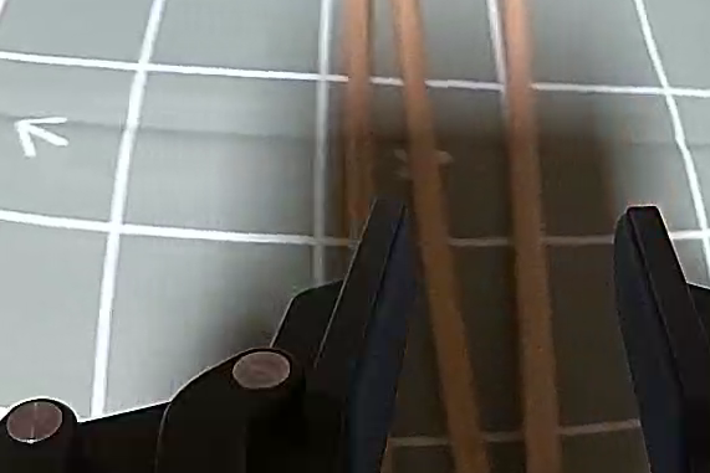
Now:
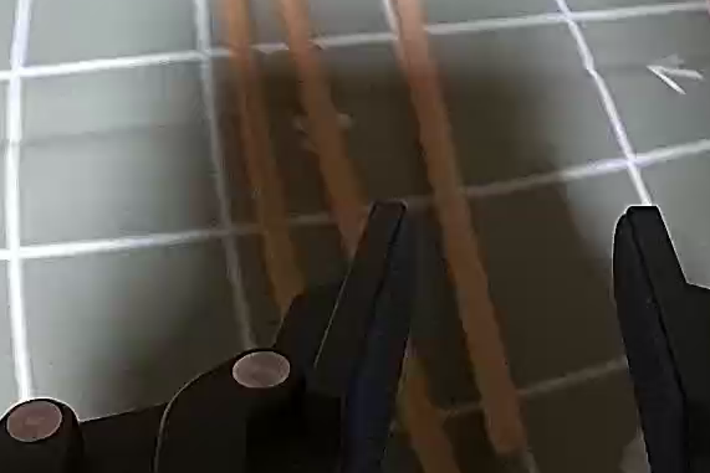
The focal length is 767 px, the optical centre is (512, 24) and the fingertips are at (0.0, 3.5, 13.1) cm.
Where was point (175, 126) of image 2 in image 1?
[285, 138]
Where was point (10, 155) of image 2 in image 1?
[125, 140]
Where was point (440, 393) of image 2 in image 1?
[486, 420]
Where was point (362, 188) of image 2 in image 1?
[449, 221]
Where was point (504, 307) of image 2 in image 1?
[562, 350]
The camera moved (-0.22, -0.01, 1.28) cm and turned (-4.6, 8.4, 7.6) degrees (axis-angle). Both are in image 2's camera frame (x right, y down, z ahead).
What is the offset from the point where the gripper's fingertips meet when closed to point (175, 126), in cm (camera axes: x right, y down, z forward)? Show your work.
Same point in image 1: (285, 138)
Lens distortion: too large to triangulate
Depth ≈ 16.5 cm
Right of the camera ≈ -7.8 cm
Down from the camera ≈ 2.4 cm
From the fingertips = (right, down, depth) − fingertips = (-7.8, 2.4, 16.5) − (0.0, 3.5, 13.1) = (-7.8, -1.1, 3.4) cm
Would the fingertips close on that exact spot? no
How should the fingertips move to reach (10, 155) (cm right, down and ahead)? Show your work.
Same point in image 1: (125, 140)
Lens distortion: too large to triangulate
Depth ≈ 14.7 cm
Right of the camera ≈ -11.5 cm
Down from the camera ≈ 3.0 cm
From the fingertips = (right, down, depth) − fingertips = (-11.5, 3.0, 14.7) − (0.0, 3.5, 13.1) = (-11.5, -0.5, 1.6) cm
Would the fingertips close on that exact spot? no
